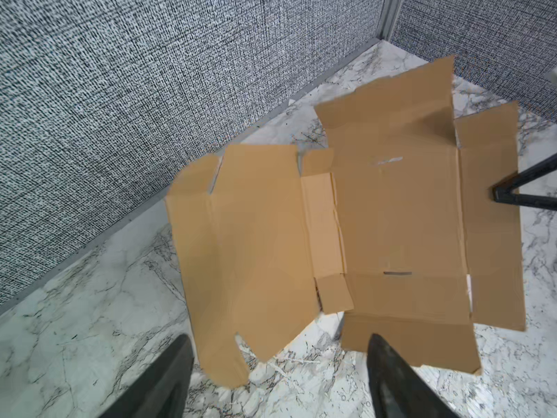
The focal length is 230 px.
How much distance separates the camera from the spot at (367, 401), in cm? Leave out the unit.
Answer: 28.9
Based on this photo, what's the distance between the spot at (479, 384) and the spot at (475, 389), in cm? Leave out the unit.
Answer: 0.9
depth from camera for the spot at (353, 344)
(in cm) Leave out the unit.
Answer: 30.6
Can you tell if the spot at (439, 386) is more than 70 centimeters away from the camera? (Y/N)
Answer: N.
